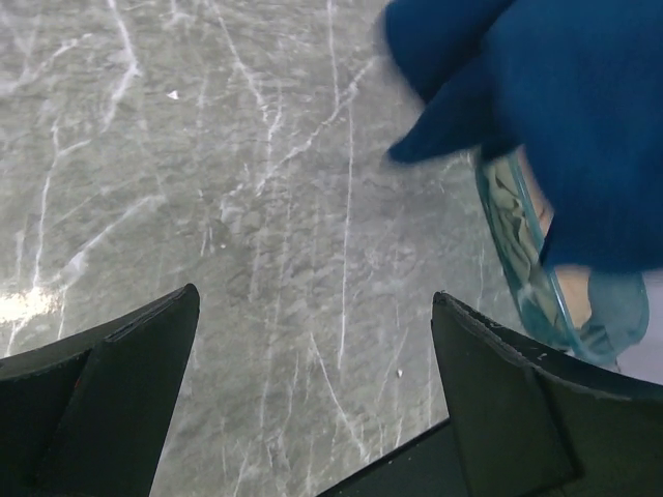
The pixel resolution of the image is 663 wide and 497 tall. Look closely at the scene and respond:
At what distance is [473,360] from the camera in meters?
0.106

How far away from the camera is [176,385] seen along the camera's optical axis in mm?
127

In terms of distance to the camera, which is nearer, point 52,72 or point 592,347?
point 52,72

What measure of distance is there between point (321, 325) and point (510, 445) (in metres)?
0.350

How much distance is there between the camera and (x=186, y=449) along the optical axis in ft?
1.108

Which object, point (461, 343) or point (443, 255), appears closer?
point (461, 343)

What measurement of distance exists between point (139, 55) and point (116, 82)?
0.130ft

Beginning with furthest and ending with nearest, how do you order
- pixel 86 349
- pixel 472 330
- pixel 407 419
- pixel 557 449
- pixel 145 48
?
pixel 407 419, pixel 145 48, pixel 472 330, pixel 86 349, pixel 557 449

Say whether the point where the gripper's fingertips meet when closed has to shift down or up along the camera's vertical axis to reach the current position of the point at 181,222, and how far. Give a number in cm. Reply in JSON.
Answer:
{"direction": "up", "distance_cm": 4.5}

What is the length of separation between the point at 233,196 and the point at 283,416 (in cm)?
22.1

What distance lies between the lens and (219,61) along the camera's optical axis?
1.431 feet

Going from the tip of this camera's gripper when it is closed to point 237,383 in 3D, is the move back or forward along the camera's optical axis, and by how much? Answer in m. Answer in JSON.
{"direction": "forward", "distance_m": 0.222}

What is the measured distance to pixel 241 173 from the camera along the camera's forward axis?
420 millimetres

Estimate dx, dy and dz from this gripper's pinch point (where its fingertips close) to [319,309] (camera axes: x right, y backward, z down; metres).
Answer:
(-0.005, -0.282, 0.044)

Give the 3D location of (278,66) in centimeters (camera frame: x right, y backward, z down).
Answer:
(-6.1, -47.5, -21.7)

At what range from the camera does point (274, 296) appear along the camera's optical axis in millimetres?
408

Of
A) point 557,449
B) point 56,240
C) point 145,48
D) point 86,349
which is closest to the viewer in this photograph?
point 557,449

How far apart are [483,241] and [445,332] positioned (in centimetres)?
49.9

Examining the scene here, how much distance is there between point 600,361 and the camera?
1.750 feet

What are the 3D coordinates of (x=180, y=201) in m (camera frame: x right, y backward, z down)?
(-0.141, -0.381, -0.047)

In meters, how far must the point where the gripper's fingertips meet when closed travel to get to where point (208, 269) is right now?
0.256

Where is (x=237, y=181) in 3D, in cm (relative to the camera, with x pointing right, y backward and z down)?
(-9.5, -41.6, -7.1)

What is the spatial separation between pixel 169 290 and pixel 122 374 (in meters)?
0.278

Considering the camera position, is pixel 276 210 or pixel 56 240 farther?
pixel 276 210

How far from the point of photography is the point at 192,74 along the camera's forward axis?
0.416 metres

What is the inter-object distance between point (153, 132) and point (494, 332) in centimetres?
37.4

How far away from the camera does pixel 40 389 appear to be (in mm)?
70
